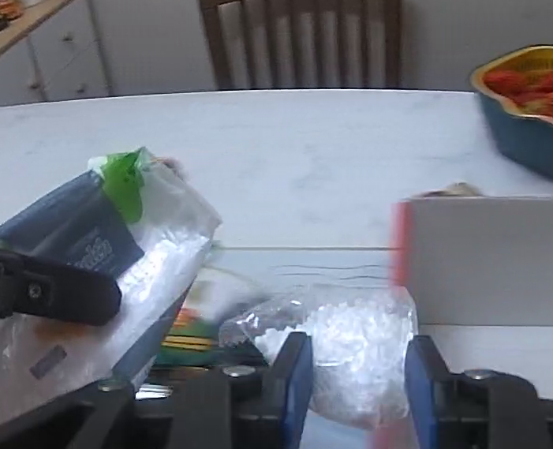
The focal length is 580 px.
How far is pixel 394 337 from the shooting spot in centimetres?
14.8

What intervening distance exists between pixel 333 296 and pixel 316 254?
33.0 cm

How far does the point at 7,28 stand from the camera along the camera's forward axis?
1.158 metres

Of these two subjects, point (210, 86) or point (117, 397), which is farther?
point (210, 86)

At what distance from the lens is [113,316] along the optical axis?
0.193 metres

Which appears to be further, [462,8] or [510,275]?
[462,8]

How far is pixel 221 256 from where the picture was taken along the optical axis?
1.666 ft

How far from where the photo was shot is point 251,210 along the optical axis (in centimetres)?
55.5

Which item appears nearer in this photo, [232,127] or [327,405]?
[327,405]

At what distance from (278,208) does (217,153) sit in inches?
5.25

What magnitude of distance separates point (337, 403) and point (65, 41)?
4.445ft

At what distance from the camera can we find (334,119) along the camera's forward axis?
66.8 centimetres

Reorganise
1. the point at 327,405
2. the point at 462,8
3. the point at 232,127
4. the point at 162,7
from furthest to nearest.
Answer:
the point at 162,7 → the point at 462,8 → the point at 232,127 → the point at 327,405

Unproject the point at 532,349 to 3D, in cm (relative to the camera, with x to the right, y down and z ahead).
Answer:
(17.5, 8.9, 37.4)

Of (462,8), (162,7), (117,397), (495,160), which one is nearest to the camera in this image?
(117,397)

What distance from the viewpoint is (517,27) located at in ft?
4.184

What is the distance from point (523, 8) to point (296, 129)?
0.902 m

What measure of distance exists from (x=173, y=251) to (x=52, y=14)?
122.9 cm

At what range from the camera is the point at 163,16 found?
1.399 m

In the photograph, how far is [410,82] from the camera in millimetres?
1409

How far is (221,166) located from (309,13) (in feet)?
2.676

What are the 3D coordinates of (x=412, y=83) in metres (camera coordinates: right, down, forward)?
(0.334, -0.353, 1.412)

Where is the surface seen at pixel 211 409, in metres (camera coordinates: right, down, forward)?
(-0.010, 0.028, 0.085)
